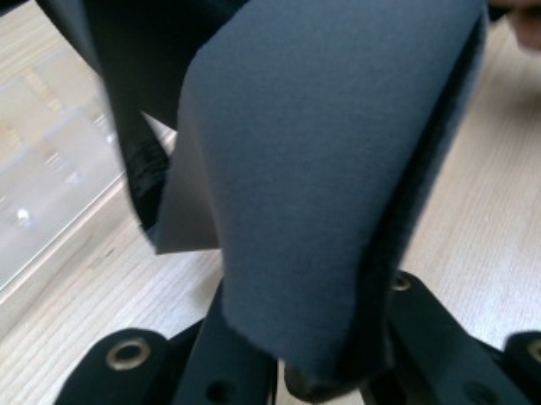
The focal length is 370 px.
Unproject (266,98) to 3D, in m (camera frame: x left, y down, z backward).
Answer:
(0.001, -0.016, -0.058)

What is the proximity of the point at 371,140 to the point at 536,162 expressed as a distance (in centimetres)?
26.5

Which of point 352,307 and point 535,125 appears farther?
point 535,125

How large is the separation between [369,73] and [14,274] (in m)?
0.261

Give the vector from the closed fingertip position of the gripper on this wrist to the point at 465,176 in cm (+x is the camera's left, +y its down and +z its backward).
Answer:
(-12.8, -2.6, -14.4)

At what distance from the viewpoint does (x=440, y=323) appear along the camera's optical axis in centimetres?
6.9

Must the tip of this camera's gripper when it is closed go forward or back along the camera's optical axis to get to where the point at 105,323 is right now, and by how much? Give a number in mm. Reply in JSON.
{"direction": "forward", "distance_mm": 115}

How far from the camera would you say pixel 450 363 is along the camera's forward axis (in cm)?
5.8

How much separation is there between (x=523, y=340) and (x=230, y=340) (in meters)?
0.051

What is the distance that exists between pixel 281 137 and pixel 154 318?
22.0cm

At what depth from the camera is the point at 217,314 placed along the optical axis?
2.83 inches

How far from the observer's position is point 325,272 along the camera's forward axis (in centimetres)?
5.8

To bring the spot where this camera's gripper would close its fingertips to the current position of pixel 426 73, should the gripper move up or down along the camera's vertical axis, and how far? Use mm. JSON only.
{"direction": "up", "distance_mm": 26}

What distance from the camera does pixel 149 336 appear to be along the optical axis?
0.216 ft

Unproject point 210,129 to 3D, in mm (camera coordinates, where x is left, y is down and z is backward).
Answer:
(10, -13, -63)

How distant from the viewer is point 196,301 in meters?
0.265

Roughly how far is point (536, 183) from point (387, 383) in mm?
243

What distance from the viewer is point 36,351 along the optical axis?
0.661ft

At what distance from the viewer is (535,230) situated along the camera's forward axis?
230 mm

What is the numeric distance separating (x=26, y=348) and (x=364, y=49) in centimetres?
23.5

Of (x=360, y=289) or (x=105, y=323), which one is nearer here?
(x=360, y=289)

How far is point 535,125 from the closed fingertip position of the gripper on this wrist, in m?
0.257

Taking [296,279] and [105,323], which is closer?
[296,279]

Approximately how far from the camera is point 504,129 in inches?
10.86

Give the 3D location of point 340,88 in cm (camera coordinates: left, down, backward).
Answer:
(-1.0, -1.7, -5.5)
